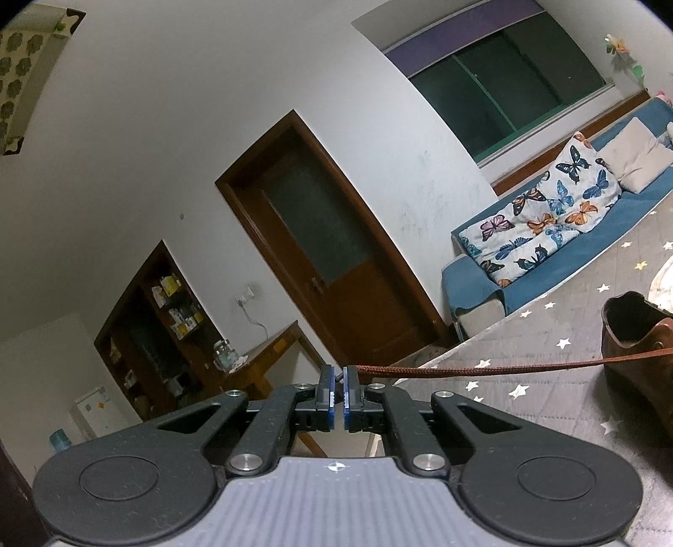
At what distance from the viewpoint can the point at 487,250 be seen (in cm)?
164.9

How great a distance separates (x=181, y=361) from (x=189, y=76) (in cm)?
358.4

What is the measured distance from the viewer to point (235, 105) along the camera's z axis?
2098 mm

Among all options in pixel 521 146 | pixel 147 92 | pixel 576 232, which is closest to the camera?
pixel 576 232

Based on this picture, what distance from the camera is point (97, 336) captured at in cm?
336.0

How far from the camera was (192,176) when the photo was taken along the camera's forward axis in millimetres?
2370

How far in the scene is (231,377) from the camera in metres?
1.765

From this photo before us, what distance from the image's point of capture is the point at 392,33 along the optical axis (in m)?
2.027

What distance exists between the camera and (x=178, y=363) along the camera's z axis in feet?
13.050

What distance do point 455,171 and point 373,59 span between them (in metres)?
1.020

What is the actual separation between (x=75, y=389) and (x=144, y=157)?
3001mm

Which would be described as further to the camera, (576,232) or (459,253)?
(459,253)

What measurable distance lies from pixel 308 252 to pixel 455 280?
1392mm

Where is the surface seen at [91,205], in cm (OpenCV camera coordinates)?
(-249.3, -92.3, 232.7)

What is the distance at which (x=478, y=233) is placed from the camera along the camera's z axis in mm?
1715

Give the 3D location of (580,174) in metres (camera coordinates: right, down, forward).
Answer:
(1.487, -0.747, 1.372)

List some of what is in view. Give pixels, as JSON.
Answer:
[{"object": "window", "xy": [508, 79]}]

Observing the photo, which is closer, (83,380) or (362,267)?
(362,267)
